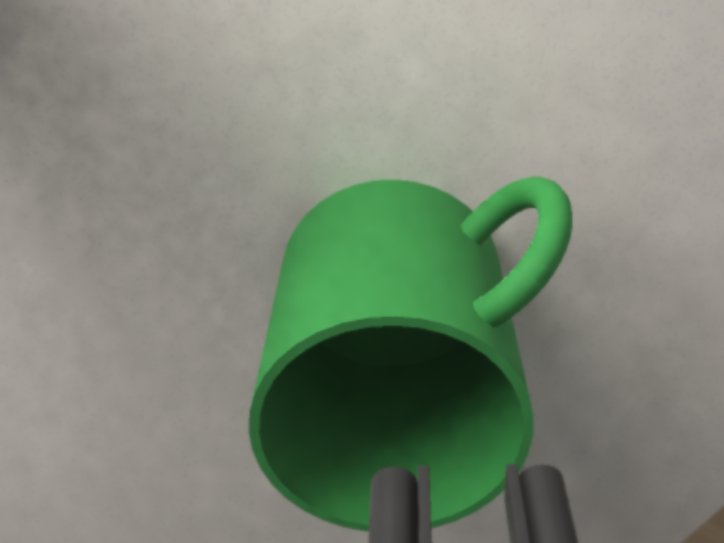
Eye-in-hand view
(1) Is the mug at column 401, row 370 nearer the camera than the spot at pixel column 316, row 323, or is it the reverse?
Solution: spot at pixel column 316, row 323
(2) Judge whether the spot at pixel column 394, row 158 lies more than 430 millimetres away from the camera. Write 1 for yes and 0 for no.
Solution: 0
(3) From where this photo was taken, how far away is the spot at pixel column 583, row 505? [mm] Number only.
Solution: 378
